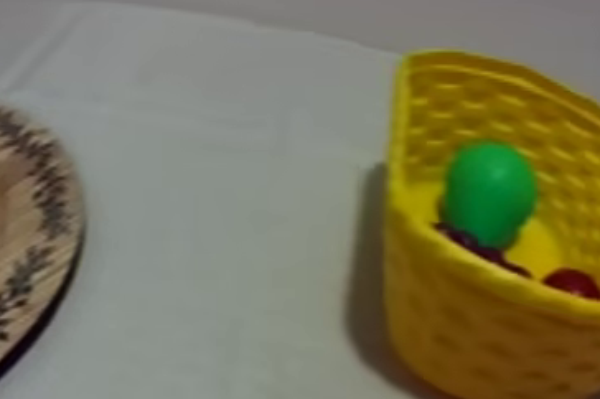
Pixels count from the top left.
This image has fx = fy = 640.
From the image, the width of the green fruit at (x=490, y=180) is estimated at 5.7 centimetres.
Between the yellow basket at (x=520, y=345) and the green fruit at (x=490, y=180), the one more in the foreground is the yellow basket.
